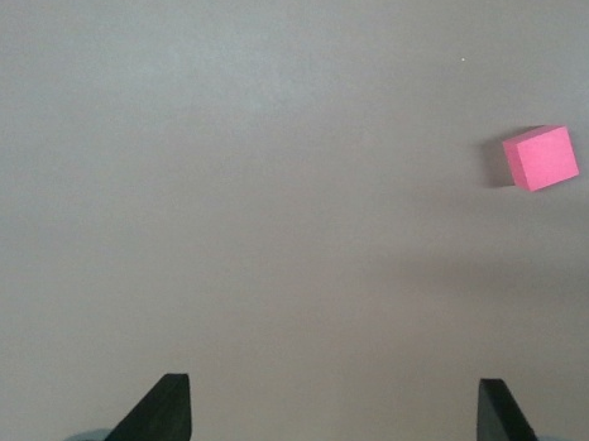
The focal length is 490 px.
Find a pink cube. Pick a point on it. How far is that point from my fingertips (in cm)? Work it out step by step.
Where the fingertips would meet: pixel (334, 406), depth: about 16.4 cm
Pink cube: pixel (540, 153), depth: about 55.8 cm
Forward = object depth - fingertip depth = 55.8 - 16.4 = 39.4 cm
Right of the fingertips: about 21.0 cm
Down from the fingertips: about -14.0 cm
Straight-line distance = sqrt(forward^2 + right^2 + down^2) = sqrt(39.4^2 + 21.0^2 + (-14.0)^2) = 46.8 cm
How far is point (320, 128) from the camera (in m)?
0.614
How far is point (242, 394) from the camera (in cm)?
69.1
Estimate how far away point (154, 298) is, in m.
0.664
